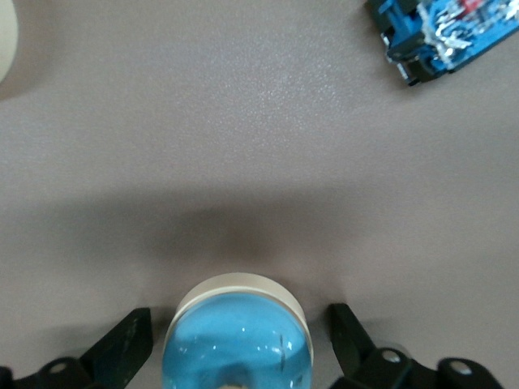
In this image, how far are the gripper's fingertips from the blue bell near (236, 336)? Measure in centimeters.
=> Roughly 5 centimeters.
